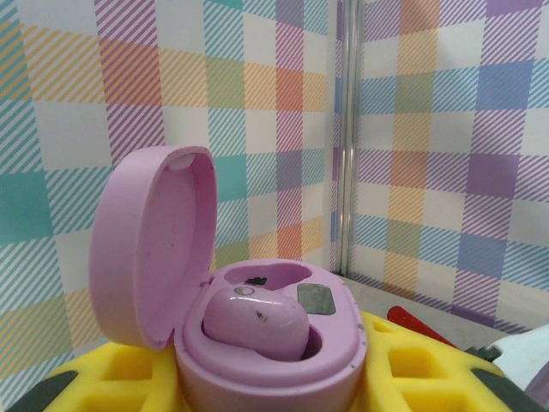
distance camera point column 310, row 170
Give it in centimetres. 83.6 cm
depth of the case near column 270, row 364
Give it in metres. 0.055 m
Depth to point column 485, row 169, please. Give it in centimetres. 70.2 cm
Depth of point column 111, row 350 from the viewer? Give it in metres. 0.067 m
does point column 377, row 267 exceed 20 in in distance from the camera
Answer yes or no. yes
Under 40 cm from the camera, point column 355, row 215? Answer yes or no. no
